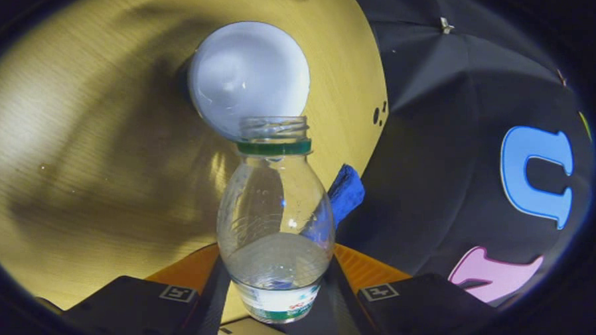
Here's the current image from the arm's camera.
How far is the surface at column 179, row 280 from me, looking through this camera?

0.078 meters

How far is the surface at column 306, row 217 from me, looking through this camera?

0.096 meters

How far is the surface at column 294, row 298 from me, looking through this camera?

0.100 meters

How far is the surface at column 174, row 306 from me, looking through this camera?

0.055 meters

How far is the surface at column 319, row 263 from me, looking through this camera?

0.102 meters

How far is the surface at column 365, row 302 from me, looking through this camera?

0.067 meters

